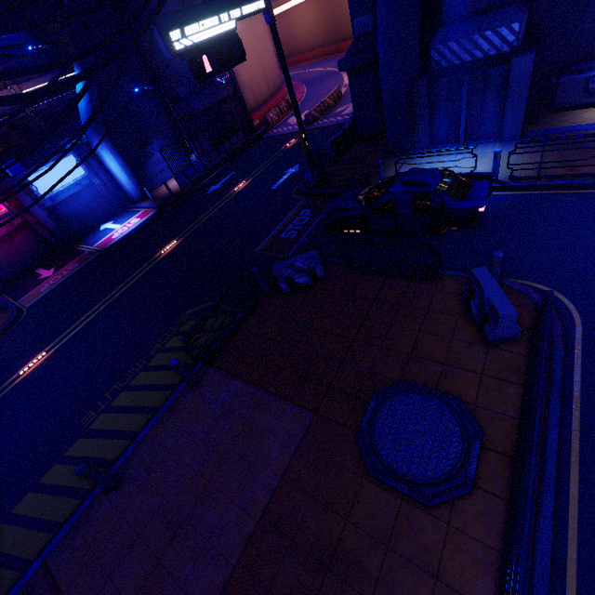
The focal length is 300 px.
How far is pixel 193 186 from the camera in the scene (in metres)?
21.6

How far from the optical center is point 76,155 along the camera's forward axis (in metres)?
20.5

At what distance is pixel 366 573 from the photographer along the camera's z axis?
4.46 m

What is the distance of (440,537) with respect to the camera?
4477mm

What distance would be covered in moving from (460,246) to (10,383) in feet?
54.9

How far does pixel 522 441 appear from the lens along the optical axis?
4914mm

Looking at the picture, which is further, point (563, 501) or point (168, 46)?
point (168, 46)

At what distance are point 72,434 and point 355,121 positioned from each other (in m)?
18.9

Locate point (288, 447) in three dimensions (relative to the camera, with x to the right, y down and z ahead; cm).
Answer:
(-18, 310, 614)

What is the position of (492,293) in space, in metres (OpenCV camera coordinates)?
(4.03, -0.09, 6.16)

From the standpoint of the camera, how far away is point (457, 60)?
37.9 feet

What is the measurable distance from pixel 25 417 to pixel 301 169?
16.6 m

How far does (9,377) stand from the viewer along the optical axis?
1166cm

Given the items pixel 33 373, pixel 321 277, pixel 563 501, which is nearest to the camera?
pixel 563 501

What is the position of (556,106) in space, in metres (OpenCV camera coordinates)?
(10.56, -7.79, 12.13)

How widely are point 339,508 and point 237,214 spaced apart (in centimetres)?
1398

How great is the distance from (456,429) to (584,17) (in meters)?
16.4

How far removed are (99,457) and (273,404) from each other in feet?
16.0

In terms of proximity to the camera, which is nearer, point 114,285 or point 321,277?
point 321,277

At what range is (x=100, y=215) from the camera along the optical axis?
23375 mm

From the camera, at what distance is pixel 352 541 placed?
477 centimetres

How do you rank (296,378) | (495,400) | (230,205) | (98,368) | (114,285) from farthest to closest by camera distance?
(230,205)
(114,285)
(98,368)
(296,378)
(495,400)
